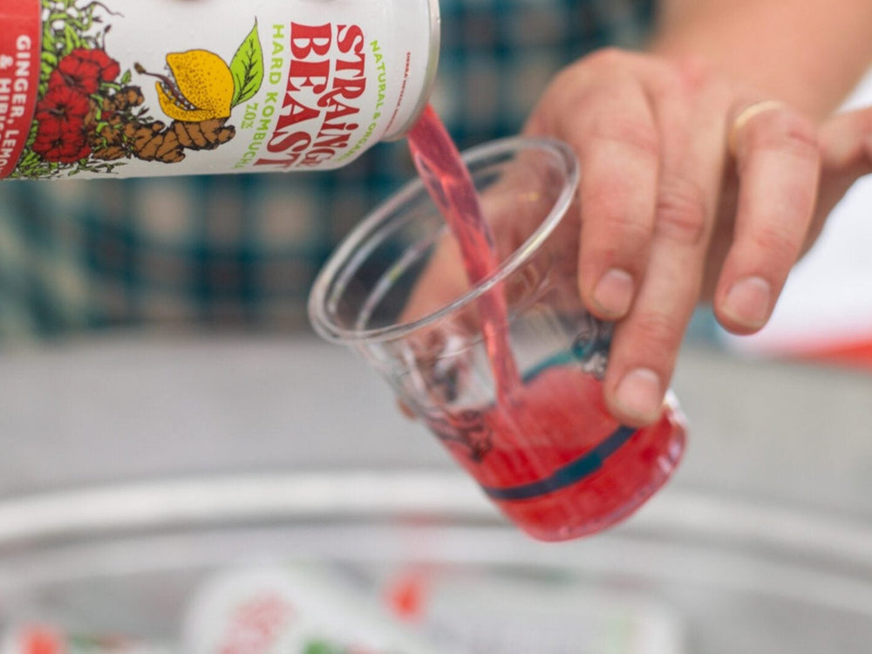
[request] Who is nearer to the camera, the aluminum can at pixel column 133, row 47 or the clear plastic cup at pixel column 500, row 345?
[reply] aluminum can
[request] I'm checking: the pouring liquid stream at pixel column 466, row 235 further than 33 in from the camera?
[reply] no
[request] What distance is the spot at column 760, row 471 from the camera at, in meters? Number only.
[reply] 0.563
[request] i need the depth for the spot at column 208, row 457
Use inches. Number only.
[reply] 22.6
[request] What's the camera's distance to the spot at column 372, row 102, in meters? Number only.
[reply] 0.404
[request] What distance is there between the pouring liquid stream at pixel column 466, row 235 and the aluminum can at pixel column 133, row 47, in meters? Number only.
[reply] 0.131
